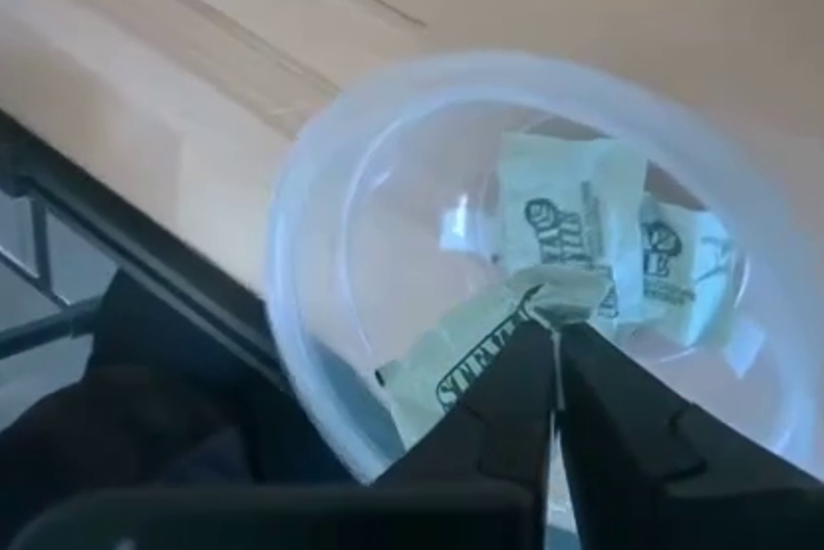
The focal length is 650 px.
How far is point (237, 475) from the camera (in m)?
0.475
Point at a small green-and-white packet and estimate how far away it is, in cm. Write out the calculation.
Pixel: (570, 181)
Endpoints: (499, 226), (638, 229)
Size in the image = √((638 − 499)² + (229 − 226)²) = 139 px
Actual size ≈ 3.0 cm
Distance = focal length × actual size / size in the image = 650 × 3.0 / 139 = 14.0 cm
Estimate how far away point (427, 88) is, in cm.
15.5
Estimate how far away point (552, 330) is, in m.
0.094
